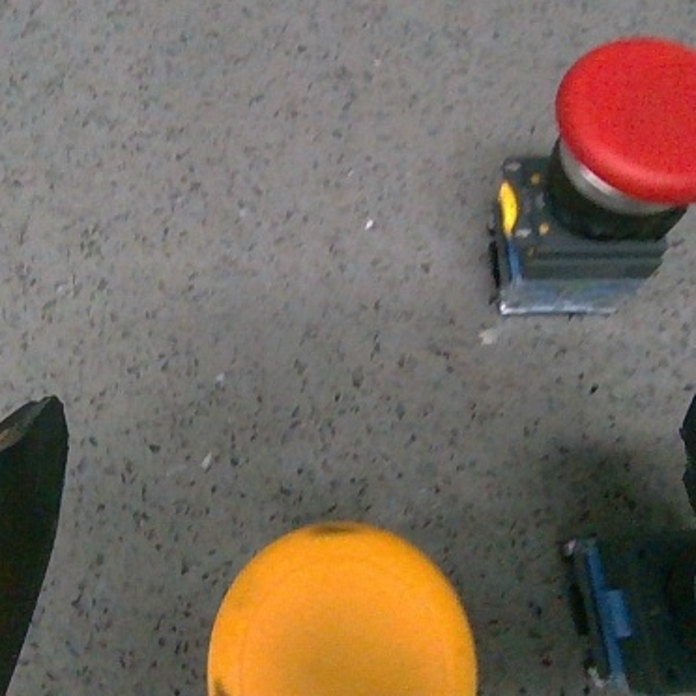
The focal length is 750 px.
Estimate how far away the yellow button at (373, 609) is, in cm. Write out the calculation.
Physical span ≈ 3.5 cm
Edge pixels: (219, 609), (463, 609)
Span in the image = 463 − 219 = 244 px
Depth = focal length × physical span ÷ span in the image = 750 × 3.5 ÷ 244 = 10.8 cm
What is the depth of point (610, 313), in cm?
20.2
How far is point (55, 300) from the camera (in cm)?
20.8
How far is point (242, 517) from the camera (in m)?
0.181
